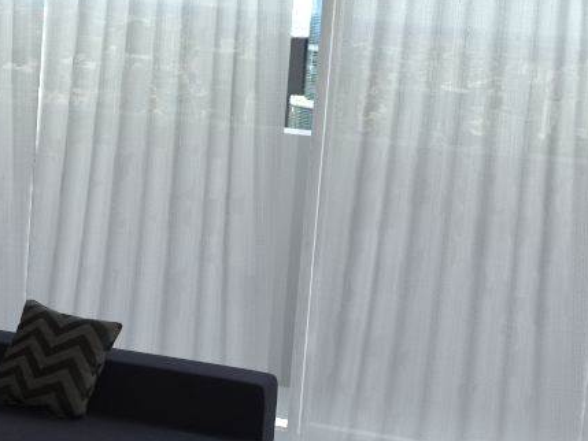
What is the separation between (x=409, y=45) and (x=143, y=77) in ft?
3.80

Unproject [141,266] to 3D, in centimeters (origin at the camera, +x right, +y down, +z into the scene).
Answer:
(-64, 19, 517)

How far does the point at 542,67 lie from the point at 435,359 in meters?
1.22

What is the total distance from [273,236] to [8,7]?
1.53 metres

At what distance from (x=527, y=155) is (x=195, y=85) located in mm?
1399

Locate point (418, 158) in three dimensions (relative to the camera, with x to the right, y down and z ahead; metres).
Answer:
(0.49, -0.24, 4.71)

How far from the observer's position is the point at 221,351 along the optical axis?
510 centimetres

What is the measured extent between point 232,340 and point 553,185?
1482mm

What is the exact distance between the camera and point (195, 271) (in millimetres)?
5135

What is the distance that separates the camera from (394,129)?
474 cm

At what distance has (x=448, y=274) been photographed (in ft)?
15.7

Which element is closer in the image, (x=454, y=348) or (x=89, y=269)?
(x=454, y=348)

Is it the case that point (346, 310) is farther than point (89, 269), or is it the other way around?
point (89, 269)

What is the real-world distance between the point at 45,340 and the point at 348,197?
131 centimetres

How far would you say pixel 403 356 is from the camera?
15.9 ft

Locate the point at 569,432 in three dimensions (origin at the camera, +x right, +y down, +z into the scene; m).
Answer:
(1.06, 0.81, 4.72)

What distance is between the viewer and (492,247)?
15.5ft

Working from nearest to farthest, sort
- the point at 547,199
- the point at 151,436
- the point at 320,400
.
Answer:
the point at 151,436 → the point at 547,199 → the point at 320,400

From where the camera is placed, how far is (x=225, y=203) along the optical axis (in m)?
5.01

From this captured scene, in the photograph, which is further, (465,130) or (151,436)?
(465,130)

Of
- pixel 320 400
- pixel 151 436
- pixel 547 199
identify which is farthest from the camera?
pixel 320 400

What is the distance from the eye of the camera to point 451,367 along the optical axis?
4855 millimetres

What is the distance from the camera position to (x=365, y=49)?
15.7ft
